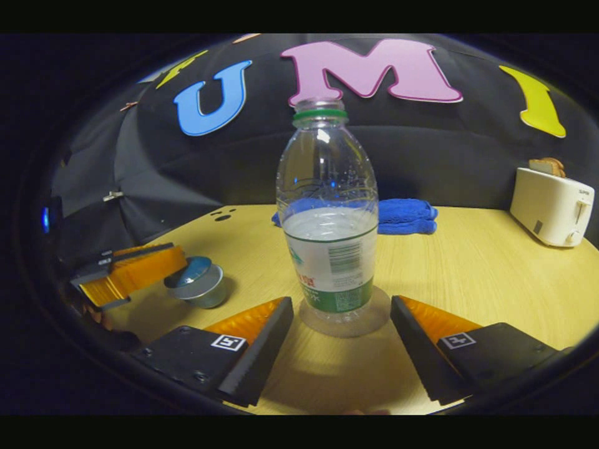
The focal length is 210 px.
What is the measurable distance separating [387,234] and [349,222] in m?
0.27

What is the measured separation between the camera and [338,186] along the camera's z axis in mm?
114

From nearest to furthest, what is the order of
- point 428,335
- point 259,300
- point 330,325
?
point 428,335 → point 330,325 → point 259,300

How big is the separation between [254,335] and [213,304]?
0.15m

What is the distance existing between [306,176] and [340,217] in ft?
0.11

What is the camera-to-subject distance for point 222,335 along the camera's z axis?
0.267ft

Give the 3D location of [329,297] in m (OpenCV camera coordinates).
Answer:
(0.021, 0.062, 0.143)

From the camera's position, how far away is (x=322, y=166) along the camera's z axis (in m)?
0.11

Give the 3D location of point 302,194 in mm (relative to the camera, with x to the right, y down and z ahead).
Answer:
(1, -20, 119)

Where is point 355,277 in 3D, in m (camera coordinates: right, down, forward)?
(0.039, 0.042, 0.135)

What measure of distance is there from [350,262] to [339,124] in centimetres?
10.1

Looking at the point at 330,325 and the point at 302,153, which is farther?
the point at 330,325

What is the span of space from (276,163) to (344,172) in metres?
0.52

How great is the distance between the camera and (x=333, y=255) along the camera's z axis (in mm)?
126

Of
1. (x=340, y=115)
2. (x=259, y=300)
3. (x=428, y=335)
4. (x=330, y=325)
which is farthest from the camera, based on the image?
(x=259, y=300)

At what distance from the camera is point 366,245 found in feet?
0.42

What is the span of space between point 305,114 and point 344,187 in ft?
0.19

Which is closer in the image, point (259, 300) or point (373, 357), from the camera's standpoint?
point (373, 357)

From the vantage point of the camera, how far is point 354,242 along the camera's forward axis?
0.12 m

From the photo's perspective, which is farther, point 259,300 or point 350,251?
point 259,300

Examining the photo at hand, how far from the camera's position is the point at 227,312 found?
21.8 centimetres

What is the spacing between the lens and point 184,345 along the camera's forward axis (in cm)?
6.7

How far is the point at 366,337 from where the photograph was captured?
0.483ft
